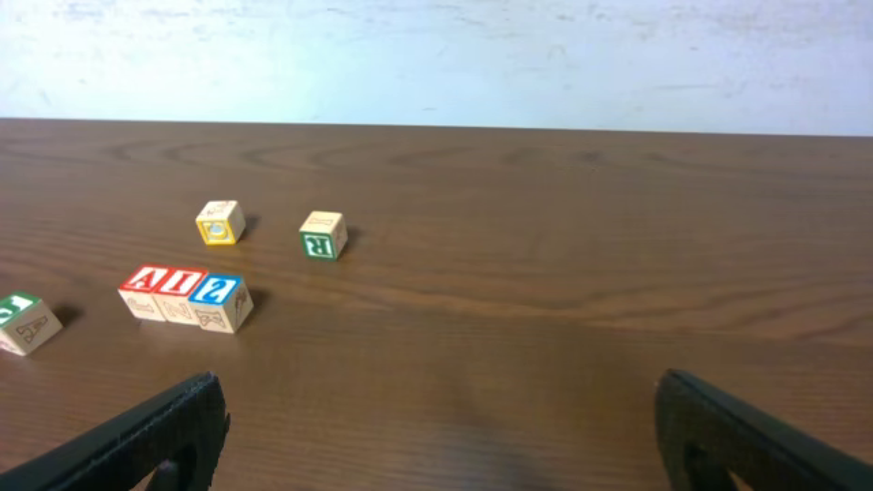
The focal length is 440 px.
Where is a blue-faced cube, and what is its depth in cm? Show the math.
Location: (220, 300)
Edges: (220, 274), (220, 332)
Span in pixels = 332 − 274 = 58 px
Actual span ≈ 4.2 cm
Distance = focal length × actual span ÷ span in pixels = 440 × 4.2 ÷ 58 = 31.9 cm
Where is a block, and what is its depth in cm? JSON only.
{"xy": [29, 321], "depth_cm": 31.5}
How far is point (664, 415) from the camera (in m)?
0.09
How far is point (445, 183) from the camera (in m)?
0.48
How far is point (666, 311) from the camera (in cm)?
32.5
